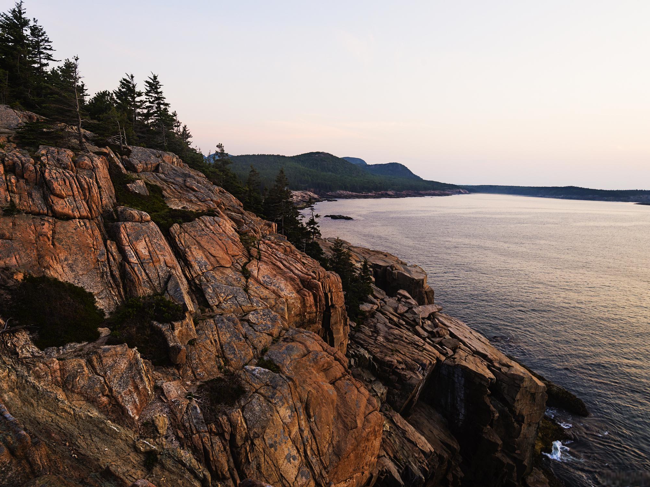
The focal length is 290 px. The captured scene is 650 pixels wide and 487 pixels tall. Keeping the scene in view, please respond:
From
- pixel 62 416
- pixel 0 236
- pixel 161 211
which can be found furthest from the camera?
pixel 161 211

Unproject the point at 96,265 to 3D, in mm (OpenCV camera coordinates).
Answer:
(-14493, 1409, 18561)

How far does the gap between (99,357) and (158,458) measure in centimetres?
560

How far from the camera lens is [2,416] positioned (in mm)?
11069

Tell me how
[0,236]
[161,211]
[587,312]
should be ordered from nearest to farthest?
[0,236] → [161,211] → [587,312]

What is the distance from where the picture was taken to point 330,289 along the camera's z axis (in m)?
26.9

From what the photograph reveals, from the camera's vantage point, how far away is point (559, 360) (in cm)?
3998

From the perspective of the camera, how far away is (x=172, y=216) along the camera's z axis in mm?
24771

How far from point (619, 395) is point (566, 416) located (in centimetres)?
833

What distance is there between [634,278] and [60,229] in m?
106

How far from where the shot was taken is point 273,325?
21.1 metres

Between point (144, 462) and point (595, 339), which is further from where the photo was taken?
point (595, 339)

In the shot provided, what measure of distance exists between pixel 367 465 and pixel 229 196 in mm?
34162

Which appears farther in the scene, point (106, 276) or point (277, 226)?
point (277, 226)

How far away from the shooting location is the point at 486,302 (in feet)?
181

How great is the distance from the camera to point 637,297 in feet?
192

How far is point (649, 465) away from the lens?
85.0 feet

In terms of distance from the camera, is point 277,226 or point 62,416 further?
point 277,226

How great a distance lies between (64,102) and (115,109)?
45.1 feet

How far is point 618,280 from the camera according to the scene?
6837 cm

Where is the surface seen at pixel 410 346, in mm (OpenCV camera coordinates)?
(9024, 10960, 30815)

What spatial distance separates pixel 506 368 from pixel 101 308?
35.3 metres

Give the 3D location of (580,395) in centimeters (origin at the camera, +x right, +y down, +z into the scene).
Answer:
(3024, 1800, 3418)
